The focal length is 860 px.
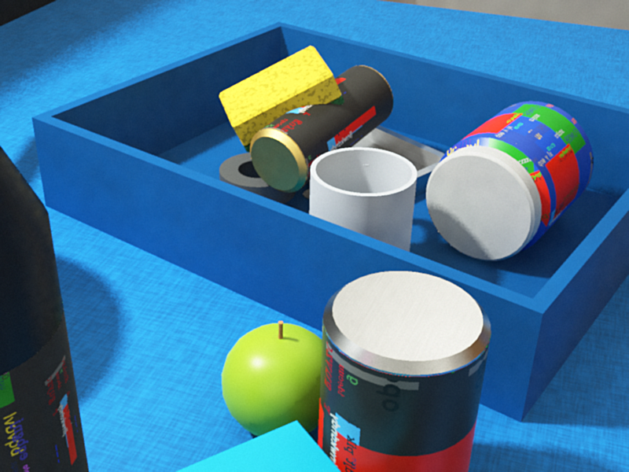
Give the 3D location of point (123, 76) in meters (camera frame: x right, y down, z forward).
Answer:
(-0.203, -0.169, 0.912)

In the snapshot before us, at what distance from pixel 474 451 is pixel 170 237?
0.258m

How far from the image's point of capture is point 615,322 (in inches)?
22.02

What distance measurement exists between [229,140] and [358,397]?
0.451 m

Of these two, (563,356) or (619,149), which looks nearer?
(563,356)

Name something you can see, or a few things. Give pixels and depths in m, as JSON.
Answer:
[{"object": "jar", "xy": [509, 180], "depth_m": 0.564}, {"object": "sponge", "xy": [279, 93], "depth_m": 0.655}, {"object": "can", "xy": [401, 374], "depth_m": 0.349}]

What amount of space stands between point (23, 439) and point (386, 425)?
0.488 ft

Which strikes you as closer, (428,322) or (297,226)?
(428,322)

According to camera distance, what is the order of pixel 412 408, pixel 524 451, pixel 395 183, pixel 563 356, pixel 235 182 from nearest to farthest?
1. pixel 412 408
2. pixel 524 451
3. pixel 563 356
4. pixel 395 183
5. pixel 235 182

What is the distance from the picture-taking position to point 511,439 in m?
0.466

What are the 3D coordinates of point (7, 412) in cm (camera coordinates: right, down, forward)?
(-10.1, 5.8, 28.3)

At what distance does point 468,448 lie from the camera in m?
0.393

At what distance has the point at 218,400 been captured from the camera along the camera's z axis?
0.487 metres

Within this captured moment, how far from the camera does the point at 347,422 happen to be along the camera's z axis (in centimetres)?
37.5

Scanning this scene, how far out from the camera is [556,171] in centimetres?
58.5

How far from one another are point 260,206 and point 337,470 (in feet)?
0.634

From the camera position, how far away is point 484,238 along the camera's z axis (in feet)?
1.953

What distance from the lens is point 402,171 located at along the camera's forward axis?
0.574 meters
